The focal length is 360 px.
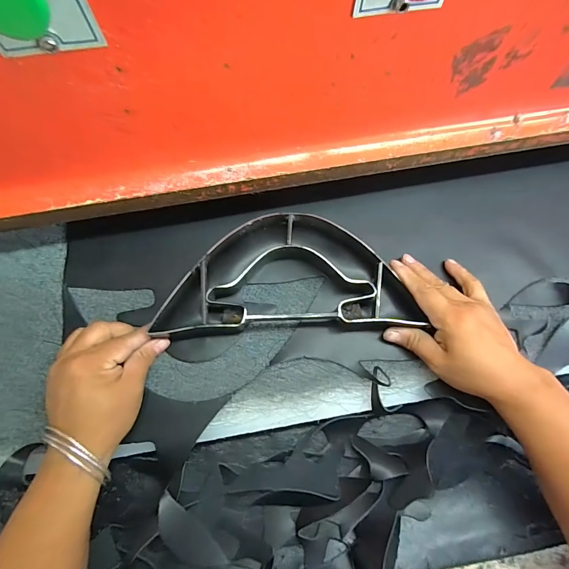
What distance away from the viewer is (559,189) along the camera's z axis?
43.9 centimetres

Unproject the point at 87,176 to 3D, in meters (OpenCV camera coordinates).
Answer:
(-0.173, -0.095, 0.317)

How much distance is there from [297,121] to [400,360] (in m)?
0.247

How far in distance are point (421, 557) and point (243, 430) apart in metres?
0.197

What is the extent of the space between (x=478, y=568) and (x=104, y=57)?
1.658 ft

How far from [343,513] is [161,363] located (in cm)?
22.4

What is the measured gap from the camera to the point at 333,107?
0.309m

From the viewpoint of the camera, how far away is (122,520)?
13.30 inches

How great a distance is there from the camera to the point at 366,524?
33.5 cm

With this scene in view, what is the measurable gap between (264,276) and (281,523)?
239 mm

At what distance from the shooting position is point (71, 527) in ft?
0.855

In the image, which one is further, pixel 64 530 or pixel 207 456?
pixel 207 456

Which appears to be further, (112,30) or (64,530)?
(64,530)

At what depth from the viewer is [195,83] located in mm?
258

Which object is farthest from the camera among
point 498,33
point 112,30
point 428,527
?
point 428,527

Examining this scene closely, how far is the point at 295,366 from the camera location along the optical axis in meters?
0.355

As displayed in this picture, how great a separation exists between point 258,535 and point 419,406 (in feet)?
0.664

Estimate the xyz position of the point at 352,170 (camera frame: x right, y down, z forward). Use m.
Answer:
(0.068, -0.113, 0.357)

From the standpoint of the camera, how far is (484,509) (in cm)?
34.2

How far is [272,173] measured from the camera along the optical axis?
1.119ft

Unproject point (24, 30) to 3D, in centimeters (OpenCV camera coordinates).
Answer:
(-13.0, -12.7, 18.1)

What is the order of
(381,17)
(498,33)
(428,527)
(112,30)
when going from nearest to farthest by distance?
(112,30) → (381,17) → (498,33) → (428,527)
